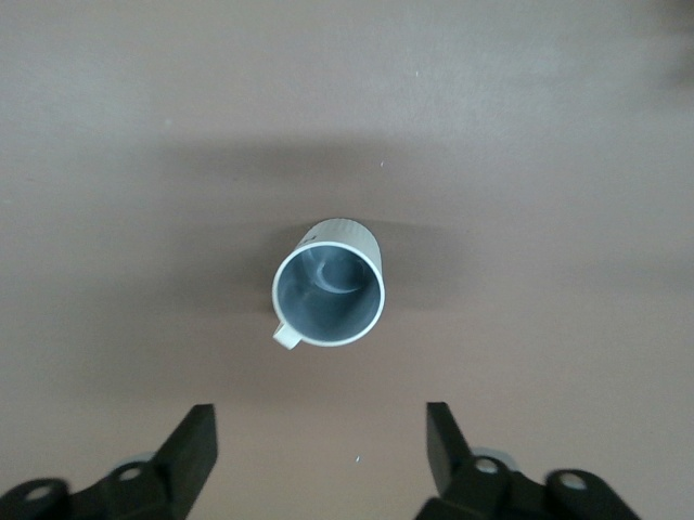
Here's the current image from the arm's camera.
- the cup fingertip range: 25.1 centimeters
